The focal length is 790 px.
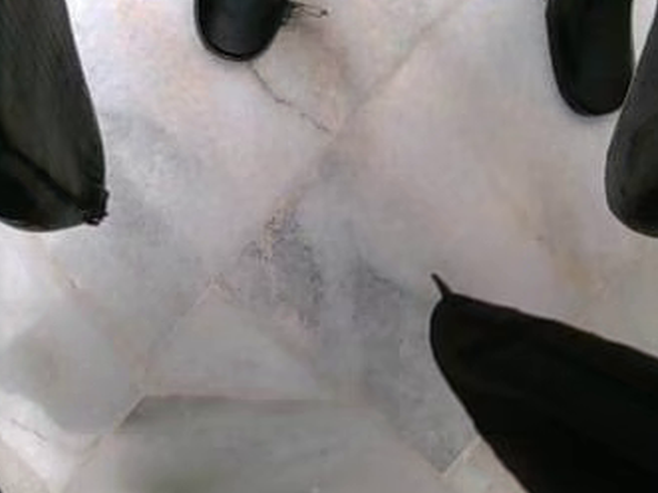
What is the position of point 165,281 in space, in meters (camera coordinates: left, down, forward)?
(0.131, 0.029, 0.638)

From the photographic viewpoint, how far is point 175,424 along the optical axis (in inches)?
25.47

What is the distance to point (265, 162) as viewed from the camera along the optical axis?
64.3 cm

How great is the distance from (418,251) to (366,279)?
0.050 metres

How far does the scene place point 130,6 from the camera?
2.028 feet

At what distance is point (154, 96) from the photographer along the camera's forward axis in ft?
2.056

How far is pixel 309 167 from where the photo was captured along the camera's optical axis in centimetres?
64.8

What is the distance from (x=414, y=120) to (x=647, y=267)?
9.69 inches

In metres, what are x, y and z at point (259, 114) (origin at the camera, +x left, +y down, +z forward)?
(0.055, -0.105, 0.639)

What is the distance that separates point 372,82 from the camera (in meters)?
0.650

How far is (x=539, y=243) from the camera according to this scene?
0.680 metres

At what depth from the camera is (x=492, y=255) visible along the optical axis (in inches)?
26.61

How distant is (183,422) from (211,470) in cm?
4.8

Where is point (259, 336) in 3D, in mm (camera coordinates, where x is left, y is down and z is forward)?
(57, 75, 652)

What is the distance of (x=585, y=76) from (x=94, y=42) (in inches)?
15.39

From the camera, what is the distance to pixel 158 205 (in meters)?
0.633

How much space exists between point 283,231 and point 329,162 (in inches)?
2.67

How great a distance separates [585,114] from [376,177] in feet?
0.607
